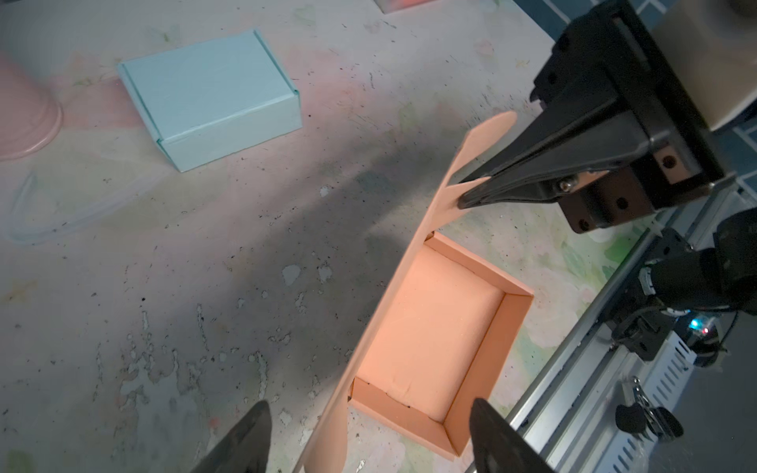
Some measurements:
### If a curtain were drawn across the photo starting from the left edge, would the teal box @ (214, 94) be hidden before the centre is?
yes

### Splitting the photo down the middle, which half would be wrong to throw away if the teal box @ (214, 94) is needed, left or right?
left

